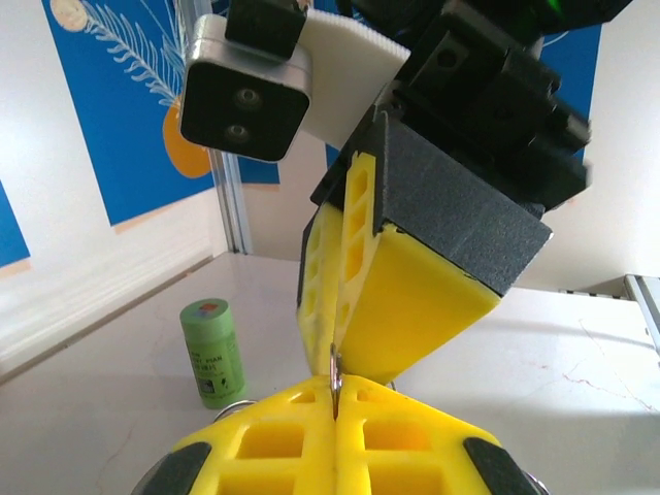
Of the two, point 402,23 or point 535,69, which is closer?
point 535,69

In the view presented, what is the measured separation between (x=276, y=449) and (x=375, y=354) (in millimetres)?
35

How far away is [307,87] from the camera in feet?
0.447

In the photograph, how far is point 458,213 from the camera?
0.103 meters

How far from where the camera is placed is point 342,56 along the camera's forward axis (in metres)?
0.142

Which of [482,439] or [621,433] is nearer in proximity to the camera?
[482,439]

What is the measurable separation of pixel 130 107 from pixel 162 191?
0.149m

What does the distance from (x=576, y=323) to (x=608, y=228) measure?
186 mm

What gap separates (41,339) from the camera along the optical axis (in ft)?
1.858

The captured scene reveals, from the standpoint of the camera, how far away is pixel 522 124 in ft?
0.386

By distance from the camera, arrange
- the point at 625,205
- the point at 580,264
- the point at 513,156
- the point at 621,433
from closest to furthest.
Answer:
the point at 513,156, the point at 621,433, the point at 625,205, the point at 580,264

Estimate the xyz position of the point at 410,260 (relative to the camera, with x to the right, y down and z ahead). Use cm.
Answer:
(1.8, 0.3, 9.3)

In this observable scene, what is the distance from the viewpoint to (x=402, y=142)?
107 mm

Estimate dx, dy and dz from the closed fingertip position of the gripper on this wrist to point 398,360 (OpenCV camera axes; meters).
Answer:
(0.015, -0.007, 0.006)

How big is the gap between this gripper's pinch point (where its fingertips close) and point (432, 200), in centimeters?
5.3

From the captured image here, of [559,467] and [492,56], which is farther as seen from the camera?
[559,467]

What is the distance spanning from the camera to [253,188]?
2.825ft

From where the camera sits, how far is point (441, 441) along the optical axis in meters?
0.064

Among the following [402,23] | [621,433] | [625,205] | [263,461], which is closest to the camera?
[263,461]

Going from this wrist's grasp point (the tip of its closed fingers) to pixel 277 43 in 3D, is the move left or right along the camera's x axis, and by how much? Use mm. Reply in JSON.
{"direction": "left", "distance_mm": 18}

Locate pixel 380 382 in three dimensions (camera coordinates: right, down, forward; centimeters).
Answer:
(1.3, 3.4, 10.3)

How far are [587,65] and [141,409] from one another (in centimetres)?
69.7

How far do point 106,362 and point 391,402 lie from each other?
1.811 feet

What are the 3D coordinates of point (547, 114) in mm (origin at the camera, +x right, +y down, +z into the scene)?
(62, -38, 115)

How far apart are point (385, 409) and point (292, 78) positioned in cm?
10.6

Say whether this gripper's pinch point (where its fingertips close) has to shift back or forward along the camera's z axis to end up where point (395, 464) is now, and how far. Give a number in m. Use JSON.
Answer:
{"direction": "back", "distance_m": 0.034}

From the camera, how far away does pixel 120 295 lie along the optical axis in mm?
675
